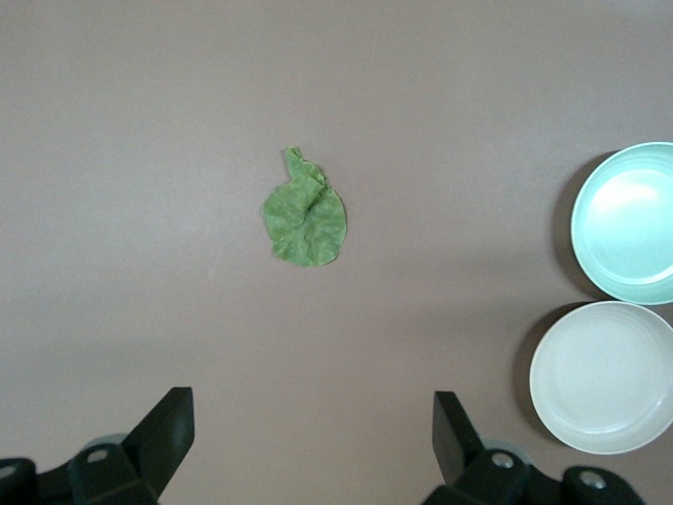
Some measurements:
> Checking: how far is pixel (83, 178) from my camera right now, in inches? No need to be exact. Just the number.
20
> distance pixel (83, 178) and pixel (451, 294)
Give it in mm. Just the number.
496
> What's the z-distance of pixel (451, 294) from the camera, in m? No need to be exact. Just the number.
0.53
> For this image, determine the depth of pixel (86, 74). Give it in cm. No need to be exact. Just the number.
51
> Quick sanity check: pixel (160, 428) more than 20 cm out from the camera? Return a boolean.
False
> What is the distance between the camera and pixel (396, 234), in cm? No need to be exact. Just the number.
52
